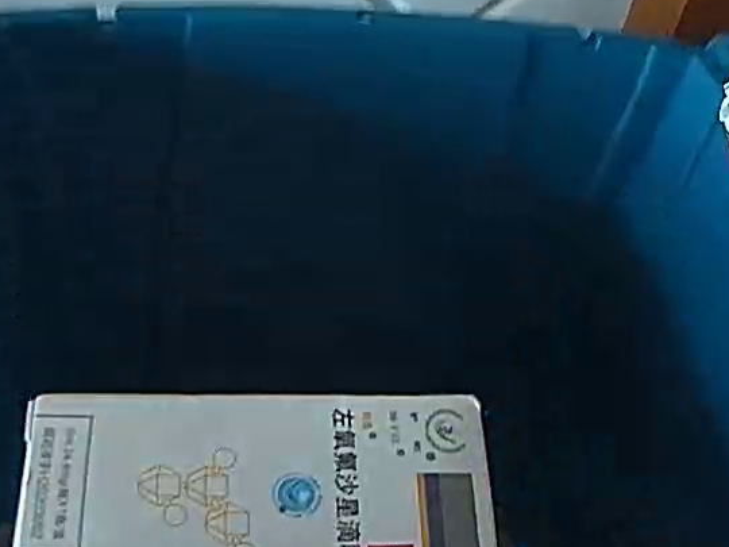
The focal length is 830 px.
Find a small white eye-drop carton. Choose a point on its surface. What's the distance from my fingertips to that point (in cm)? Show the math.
Where the fingertips would meet: pixel (241, 544), depth ~ 13.1 cm
Small white eye-drop carton: pixel (255, 513), depth ~ 8.9 cm
Forward = object depth - fingertip depth = 8.9 - 13.1 = -4.2 cm
Right of the fingertips ~ 0.2 cm
Down from the fingertips ~ -1.5 cm
Total distance = sqrt(forward**2 + right**2 + down**2) = sqrt((-4.2)**2 + 0.2**2 + (-1.5)**2) = 4.5 cm
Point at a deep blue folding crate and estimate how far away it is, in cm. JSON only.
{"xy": [249, 230], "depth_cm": 42.7}
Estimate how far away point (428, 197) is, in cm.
42.3
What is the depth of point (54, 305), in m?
0.445
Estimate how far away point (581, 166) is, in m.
0.418
